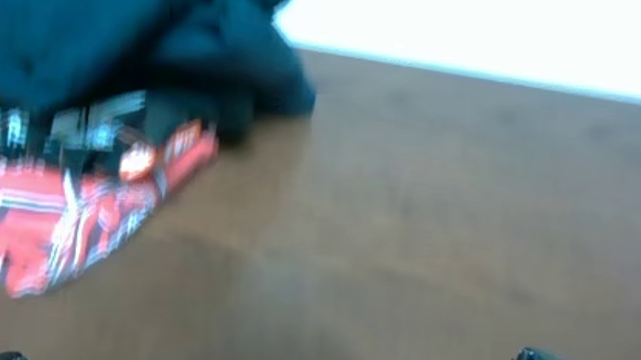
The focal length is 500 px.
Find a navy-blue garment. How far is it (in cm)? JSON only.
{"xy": [64, 5], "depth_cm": 25.8}
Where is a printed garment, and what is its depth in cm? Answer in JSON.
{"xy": [30, 223], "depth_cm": 29.8}
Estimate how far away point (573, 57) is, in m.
0.56
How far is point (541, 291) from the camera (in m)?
0.33
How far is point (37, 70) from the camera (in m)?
0.26
